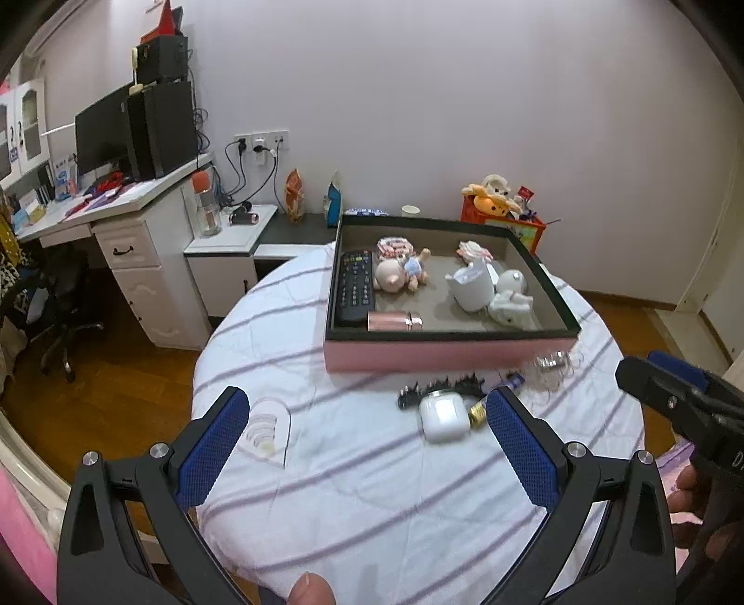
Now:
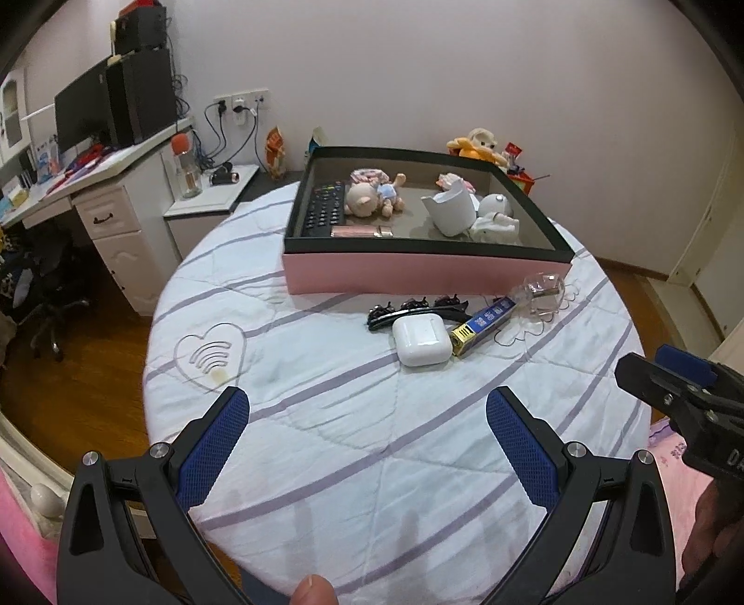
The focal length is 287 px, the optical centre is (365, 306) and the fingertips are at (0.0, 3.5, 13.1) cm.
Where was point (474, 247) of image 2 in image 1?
[493, 335]
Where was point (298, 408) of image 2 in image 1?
[340, 477]
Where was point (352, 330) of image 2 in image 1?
[385, 409]
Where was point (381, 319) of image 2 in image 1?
[410, 399]
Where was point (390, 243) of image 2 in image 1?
[420, 335]
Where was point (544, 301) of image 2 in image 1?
[551, 375]
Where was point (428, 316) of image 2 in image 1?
[450, 397]
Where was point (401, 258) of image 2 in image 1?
[428, 346]
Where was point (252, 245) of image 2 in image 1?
[287, 317]
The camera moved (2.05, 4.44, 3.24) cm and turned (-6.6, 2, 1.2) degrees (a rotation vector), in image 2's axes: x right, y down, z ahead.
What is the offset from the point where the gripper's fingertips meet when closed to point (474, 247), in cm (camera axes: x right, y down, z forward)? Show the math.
Same point in image 1: (493, 335)
Lens distortion: too large to triangulate
Depth ≈ 22.3 cm
Right of the camera ≈ 9.1 cm
Down from the camera ≈ -4.8 cm
From the fingertips = (right, down, depth) - fingertips = (9.1, -4.8, 22.3) - (0.0, 3.5, 13.1) = (9.1, -8.3, 9.2) cm
Between the fingers? no
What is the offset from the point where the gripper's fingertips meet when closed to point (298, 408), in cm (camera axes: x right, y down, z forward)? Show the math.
Same point in image 1: (340, 477)
Lens distortion: large, but it mostly cancels out here
Without the rotation = (340, 477) rotated by (6.6, -2, -1.2) degrees = (335, 436)
Shift in x = 335 - 298 = 37 px
Pixels from centre = 335 - 365 = -30 px
Depth = (focal length · move right - pixels from centre · move ahead) / shift = (287 · 2.05 - (-30) · 3.24) / 37 = (588.35 - (-97.2)) / 37 = 685.55 / 37 = 18.5 cm
Right of the camera ≈ -4.6 cm
Down from the camera ≈ 7.1 cm
From the fingertips = (right, down, depth) - fingertips = (-4.6, 7.1, 18.5) - (0.0, 3.5, 13.1) = (-4.6, 3.6, 5.4) cm
Between the fingers? no
